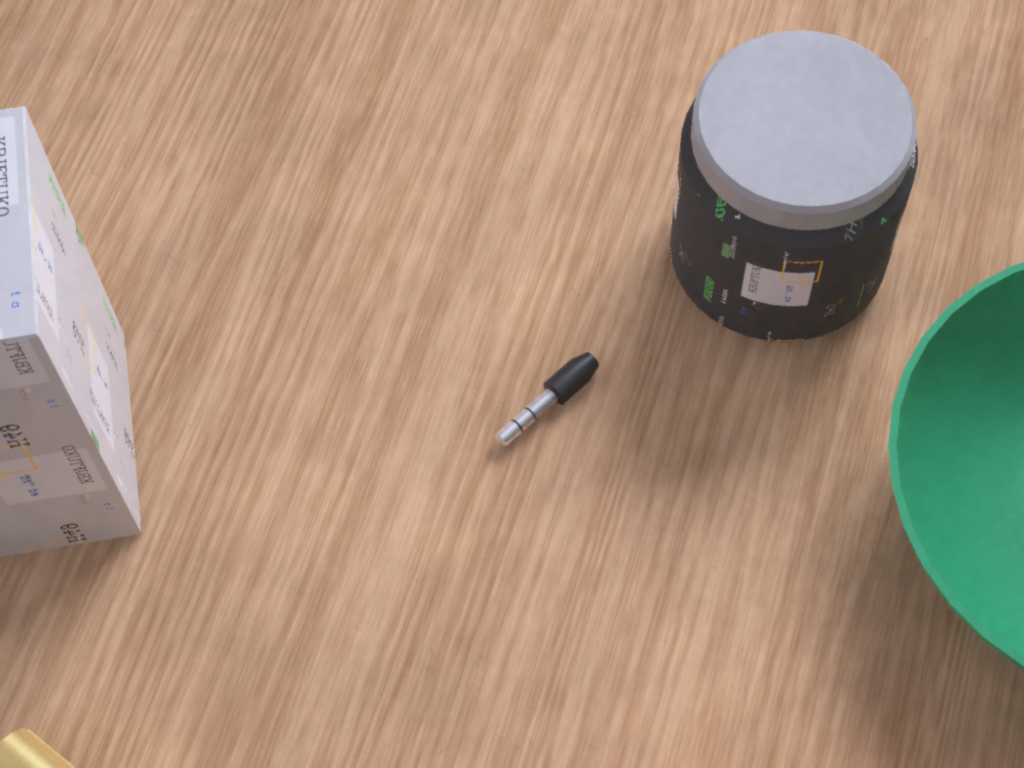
Need the camera-distance difference: pixel (859, 35) minus the jar at (792, 184). Roughly is fine. 15 cm.
From this vantage point, how far off is the plug at (552, 394)? Roughly is fine. 73 cm.
Quick one: depth of pixel (95, 495)? Roughly is fine. 68 cm.
Not the pixel distance, the real one: how far is pixel (869, 284) from the jar at (792, 184)? Roughly is fine. 8 cm.
Depth to pixel (713, 214), please. Roughly is fine. 68 cm.
What's the camera depth reading for pixel (808, 89)? Roughly is fine. 68 cm.
What is the depth value of pixel (696, 175)? Roughly is fine. 69 cm.
Camera distance of pixel (1005, 543)? Roughly is fine. 70 cm.
